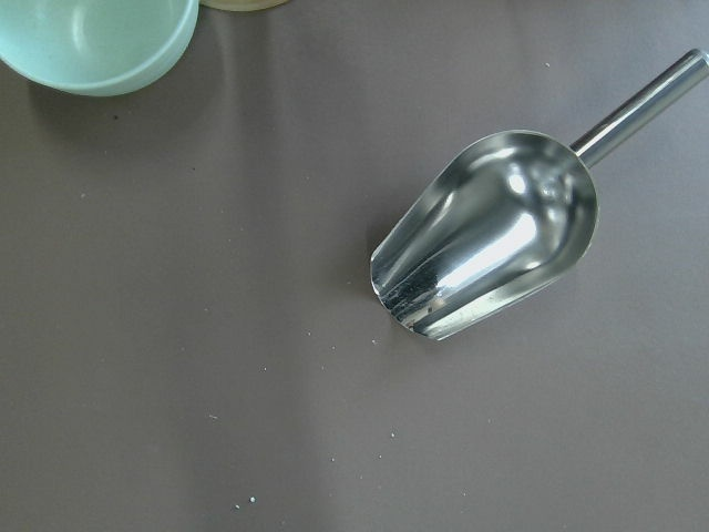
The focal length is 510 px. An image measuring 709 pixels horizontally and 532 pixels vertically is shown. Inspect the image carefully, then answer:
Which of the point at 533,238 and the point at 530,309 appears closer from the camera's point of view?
the point at 533,238

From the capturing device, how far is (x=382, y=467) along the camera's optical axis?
34.3cm

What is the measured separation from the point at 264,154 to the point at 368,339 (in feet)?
0.477

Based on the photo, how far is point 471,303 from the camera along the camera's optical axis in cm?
33.2

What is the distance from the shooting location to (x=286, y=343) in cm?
34.7

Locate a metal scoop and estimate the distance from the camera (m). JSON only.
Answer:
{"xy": [486, 234], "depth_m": 0.324}

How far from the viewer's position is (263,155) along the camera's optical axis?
1.156ft

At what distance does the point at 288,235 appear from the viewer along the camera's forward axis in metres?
0.350

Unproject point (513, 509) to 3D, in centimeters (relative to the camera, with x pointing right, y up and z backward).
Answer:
(10.5, -16.4, -34.2)

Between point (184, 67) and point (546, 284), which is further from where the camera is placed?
point (184, 67)

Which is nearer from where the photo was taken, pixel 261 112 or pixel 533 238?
pixel 533 238

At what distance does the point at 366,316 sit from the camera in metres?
0.348

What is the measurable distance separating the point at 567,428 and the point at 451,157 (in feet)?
0.653

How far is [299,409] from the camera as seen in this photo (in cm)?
34.5

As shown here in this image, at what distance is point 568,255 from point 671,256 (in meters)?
0.087

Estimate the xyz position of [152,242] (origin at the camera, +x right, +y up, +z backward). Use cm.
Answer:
(-13.9, 1.5, -35.0)

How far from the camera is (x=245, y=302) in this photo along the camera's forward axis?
0.348 m

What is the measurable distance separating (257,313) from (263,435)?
8.2 centimetres
